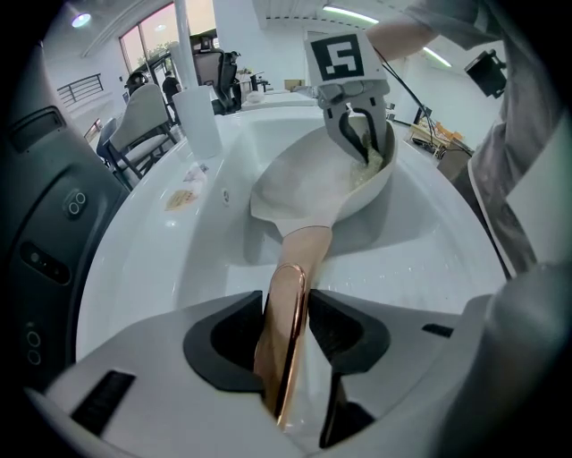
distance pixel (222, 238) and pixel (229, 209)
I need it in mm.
approximately 50 mm
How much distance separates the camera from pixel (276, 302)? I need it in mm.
approximately 86 mm
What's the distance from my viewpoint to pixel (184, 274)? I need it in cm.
approximately 9.8 cm
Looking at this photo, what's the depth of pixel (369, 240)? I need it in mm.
approximately 201 mm
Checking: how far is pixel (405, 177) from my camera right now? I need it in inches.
approximately 6.6 in
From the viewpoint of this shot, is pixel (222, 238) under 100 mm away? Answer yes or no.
no
